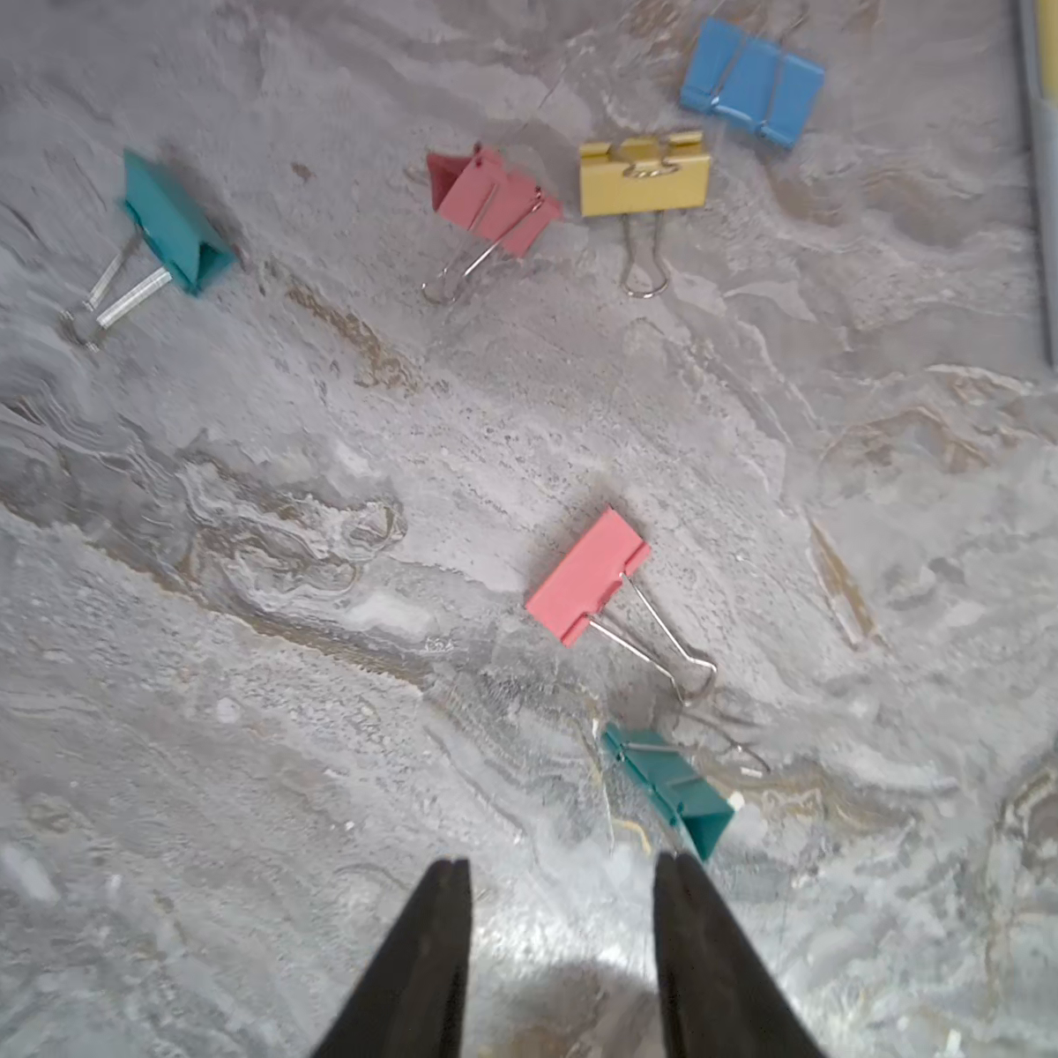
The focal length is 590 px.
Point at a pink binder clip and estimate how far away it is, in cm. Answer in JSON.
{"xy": [485, 196], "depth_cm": 21.7}
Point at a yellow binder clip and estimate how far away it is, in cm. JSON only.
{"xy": [650, 174], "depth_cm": 23.5}
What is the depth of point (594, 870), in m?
0.244
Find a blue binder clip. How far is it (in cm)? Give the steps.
Position in the image: (749, 82)
Edge pixels: (692, 59), (812, 106)
Size in pixels = sqrt((812 - 692)**2 + (106 - 59)**2) = 129 px
True size ~ 5.1 cm
Depth = focal length * true size / size in pixels = 590 * 5.1 / 129 = 23.3 cm
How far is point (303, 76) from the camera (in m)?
0.264
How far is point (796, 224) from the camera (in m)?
0.246
